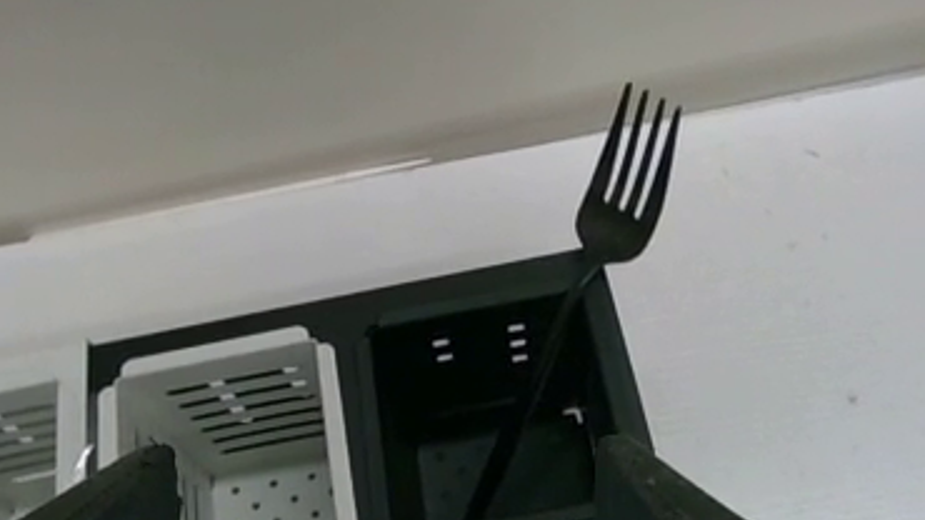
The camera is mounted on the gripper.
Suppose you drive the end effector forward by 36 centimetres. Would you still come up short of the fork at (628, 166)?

Nope

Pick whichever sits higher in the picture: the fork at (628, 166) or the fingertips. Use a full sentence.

In the picture, the fork at (628, 166) appears higher than the fingertips.

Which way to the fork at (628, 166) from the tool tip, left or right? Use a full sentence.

The side of the gripper that the fork at (628, 166) is on is the right.

